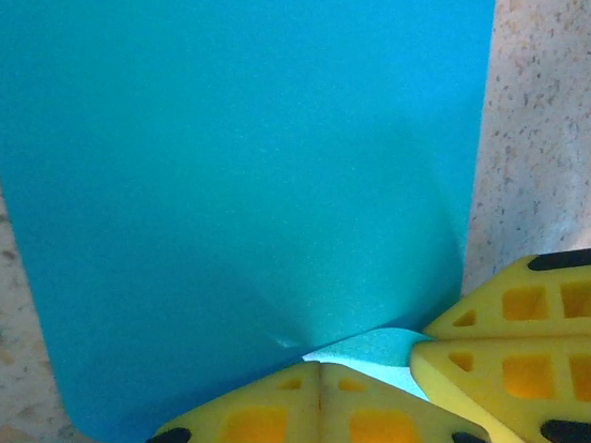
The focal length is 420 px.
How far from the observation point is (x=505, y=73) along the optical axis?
0.368 ft

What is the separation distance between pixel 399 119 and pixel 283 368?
2.34 inches

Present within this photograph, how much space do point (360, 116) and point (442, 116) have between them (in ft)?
0.09

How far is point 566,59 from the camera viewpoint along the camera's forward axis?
0.13 metres

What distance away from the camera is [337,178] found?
0.09 meters

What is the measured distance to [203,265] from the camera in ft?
0.24

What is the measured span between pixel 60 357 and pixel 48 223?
2.1cm

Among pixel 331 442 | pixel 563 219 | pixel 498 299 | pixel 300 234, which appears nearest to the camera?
pixel 331 442

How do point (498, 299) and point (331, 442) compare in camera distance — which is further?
point (498, 299)

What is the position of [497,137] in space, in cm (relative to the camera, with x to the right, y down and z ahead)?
(5.7, -2.4, 11.6)

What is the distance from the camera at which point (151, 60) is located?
62mm

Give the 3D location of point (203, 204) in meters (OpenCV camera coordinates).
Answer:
(-0.015, -0.003, 0.071)

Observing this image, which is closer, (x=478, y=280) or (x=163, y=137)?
(x=163, y=137)

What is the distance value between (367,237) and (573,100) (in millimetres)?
100

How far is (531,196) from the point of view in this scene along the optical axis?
0.13 meters

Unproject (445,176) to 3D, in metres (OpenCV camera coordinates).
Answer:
(0.039, -0.012, 0.106)

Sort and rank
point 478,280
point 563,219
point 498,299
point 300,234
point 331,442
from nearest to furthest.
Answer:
point 331,442 → point 300,234 → point 498,299 → point 478,280 → point 563,219

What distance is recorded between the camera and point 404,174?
97 mm

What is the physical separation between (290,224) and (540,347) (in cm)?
6.1

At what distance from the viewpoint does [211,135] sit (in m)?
0.07

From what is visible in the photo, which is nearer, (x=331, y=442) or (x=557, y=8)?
(x=331, y=442)

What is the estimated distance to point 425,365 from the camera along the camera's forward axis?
0.10 metres

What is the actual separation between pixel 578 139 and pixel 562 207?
0.081ft
